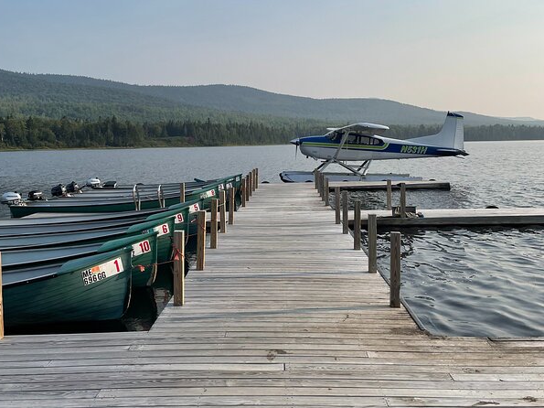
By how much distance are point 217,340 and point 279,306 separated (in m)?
1.33

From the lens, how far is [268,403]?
158 inches

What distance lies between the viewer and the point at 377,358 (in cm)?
482

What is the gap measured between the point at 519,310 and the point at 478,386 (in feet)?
16.7

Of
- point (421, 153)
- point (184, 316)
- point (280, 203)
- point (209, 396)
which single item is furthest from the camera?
point (421, 153)

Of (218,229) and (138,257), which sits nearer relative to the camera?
(138,257)

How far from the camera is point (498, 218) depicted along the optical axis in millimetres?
15493

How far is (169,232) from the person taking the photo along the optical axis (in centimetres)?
987

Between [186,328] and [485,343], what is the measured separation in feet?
9.58

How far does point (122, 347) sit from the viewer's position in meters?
5.13

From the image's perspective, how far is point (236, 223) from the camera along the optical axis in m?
13.5

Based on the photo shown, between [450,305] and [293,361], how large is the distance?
5107 millimetres

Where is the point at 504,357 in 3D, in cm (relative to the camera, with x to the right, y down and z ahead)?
(205, 135, 486)

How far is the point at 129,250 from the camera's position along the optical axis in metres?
7.52

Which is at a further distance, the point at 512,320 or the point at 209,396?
the point at 512,320

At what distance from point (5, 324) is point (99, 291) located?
1.25m

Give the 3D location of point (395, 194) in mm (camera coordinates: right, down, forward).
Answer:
(5839, -453, 26197)

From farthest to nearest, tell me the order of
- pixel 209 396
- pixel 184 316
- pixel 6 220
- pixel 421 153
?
pixel 421 153
pixel 6 220
pixel 184 316
pixel 209 396

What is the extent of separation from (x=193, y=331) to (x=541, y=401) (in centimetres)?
318

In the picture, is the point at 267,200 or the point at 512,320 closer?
the point at 512,320

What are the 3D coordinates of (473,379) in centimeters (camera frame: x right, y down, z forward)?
(160, 139, 439)

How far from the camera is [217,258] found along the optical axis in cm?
931

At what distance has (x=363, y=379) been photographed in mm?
4396
